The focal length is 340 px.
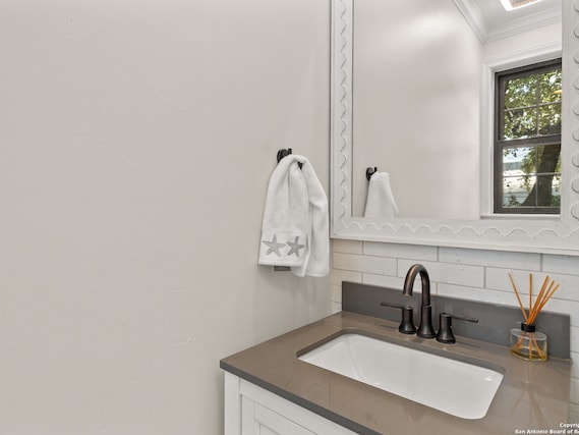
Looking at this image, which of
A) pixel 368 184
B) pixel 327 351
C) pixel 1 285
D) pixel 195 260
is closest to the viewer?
pixel 1 285

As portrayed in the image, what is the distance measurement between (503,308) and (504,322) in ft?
0.13

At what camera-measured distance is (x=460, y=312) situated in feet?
3.38

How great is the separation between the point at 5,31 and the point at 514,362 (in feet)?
4.19

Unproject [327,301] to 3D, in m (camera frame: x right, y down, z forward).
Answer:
(0.14, 0.31, 1.27)

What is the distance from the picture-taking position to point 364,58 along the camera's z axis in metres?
1.24

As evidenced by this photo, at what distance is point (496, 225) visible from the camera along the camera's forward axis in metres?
0.97

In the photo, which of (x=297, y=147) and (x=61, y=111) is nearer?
(x=61, y=111)

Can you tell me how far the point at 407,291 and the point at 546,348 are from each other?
38 cm

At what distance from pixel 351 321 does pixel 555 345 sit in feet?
1.78

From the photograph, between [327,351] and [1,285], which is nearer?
[1,285]

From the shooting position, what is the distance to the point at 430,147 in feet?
3.62

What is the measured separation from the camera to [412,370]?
95 centimetres

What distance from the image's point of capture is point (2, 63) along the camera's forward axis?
21.4 inches

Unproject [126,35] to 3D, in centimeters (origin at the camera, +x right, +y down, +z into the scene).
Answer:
(-34, -38, 70)

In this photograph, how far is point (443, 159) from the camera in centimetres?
107

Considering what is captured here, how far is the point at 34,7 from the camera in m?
0.57

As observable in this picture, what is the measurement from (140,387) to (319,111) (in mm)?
1001

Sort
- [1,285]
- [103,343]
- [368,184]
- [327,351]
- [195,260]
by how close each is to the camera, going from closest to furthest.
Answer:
[1,285]
[103,343]
[195,260]
[327,351]
[368,184]

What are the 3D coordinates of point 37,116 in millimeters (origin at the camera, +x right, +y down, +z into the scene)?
(-446, -178, 582)

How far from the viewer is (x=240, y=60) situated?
932mm

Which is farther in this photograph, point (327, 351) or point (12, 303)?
point (327, 351)

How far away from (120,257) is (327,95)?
922 mm
